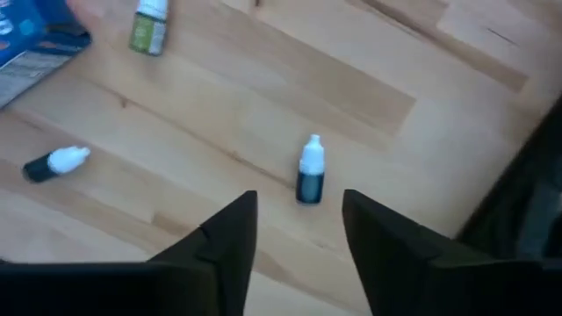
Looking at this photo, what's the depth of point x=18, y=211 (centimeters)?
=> 24.1 cm
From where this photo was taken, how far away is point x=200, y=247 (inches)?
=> 2.5 in
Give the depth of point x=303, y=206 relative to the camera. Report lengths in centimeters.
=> 22.2 cm
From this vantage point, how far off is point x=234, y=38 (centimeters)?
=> 19.2 cm
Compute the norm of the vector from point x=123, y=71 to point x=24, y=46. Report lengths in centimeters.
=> 5.3 cm
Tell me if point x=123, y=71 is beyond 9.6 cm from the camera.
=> yes
